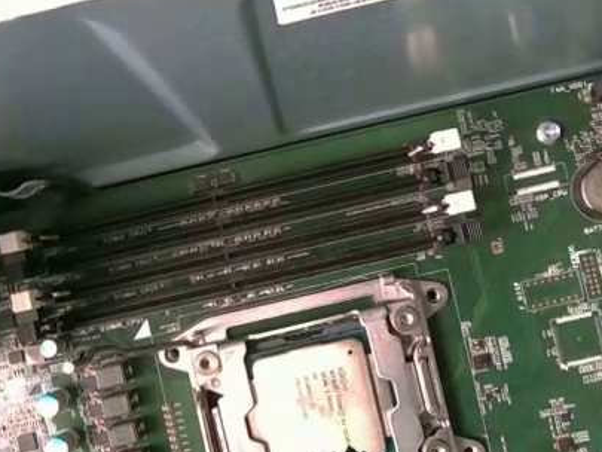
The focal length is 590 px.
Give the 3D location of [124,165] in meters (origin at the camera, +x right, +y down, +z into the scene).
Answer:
(-0.059, -0.020, 0.197)

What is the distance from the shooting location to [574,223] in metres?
0.20

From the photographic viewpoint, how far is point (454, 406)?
203 mm

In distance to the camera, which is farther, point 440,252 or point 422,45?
point 440,252

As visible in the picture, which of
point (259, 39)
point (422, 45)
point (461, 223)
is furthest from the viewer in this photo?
point (461, 223)

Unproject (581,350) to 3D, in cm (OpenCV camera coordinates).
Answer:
(9.7, 4.3, 20.2)

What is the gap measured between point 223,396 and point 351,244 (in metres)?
0.07

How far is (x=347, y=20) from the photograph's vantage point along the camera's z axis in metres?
0.11

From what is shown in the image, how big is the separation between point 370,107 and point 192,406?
0.12m

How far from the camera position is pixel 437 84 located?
0.596ft

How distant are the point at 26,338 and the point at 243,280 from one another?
2.90 inches

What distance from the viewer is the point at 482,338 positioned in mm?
204

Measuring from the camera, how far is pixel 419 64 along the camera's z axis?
6.10 inches

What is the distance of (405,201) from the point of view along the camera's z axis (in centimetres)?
20.3

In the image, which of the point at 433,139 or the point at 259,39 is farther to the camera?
the point at 433,139

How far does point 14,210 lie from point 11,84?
112 millimetres

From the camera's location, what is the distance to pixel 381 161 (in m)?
0.20

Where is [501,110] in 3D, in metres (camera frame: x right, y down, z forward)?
(0.070, -0.040, 0.207)

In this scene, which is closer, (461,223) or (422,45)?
(422,45)

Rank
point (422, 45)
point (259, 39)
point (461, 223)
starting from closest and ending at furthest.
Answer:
point (259, 39) < point (422, 45) < point (461, 223)

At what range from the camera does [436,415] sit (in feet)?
0.65

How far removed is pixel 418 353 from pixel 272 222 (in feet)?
0.22

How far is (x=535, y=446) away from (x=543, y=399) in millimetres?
17
